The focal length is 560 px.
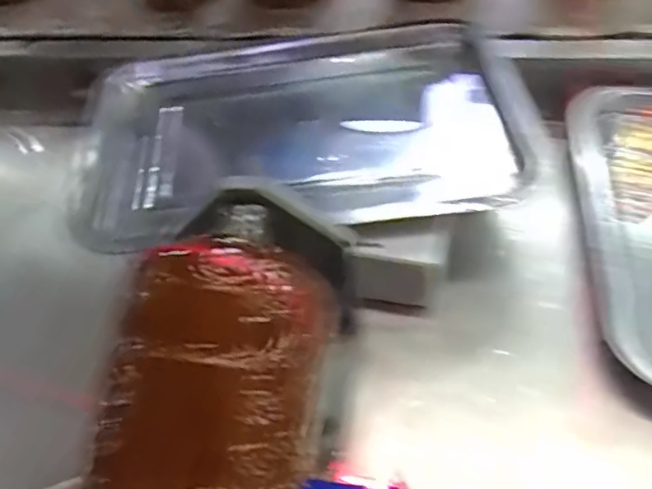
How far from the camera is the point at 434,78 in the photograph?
0.441 meters

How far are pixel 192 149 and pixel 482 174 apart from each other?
0.208 m

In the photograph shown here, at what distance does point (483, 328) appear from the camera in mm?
342

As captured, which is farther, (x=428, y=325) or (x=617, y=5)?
(x=617, y=5)

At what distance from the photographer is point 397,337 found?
33.9 centimetres

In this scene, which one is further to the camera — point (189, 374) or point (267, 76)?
point (267, 76)

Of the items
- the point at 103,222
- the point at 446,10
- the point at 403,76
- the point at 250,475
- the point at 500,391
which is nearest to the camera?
the point at 250,475

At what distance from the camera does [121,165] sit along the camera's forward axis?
0.385 meters

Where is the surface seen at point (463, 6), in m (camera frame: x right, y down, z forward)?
(0.127, -0.219, 0.513)

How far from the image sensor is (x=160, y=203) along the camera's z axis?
14.81 inches

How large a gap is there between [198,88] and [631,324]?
345mm

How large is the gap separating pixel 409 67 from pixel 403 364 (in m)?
0.244

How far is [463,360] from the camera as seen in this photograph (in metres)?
0.334

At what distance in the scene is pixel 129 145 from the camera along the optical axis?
39.6 centimetres

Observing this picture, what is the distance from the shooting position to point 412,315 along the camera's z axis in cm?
34.8

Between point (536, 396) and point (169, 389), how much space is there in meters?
0.217

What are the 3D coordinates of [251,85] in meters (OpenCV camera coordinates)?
(-0.059, -0.127, 0.445)

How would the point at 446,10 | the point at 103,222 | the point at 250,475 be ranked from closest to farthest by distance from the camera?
the point at 250,475 → the point at 103,222 → the point at 446,10

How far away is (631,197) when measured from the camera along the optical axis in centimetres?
39.5

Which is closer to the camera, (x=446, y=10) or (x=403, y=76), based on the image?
(x=403, y=76)

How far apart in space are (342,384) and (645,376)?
0.166 m

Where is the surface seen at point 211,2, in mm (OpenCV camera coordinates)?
(-115, -241, 557)

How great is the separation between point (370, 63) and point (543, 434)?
304 mm
